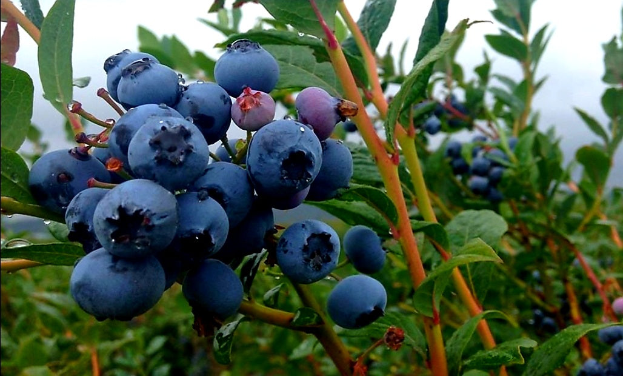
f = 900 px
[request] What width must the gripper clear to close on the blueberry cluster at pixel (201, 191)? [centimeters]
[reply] Around 5.6 cm, I'd say.
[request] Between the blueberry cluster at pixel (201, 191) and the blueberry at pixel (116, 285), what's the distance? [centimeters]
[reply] I get 2.1 cm.
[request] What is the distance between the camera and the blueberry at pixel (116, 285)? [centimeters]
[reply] About 15.0 cm.
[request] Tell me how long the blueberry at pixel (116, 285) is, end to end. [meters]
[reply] 0.016 m or so.
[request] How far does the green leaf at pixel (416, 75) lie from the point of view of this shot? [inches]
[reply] Approximately 7.3 in.
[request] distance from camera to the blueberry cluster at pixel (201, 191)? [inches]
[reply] The depth is 6.1 in.
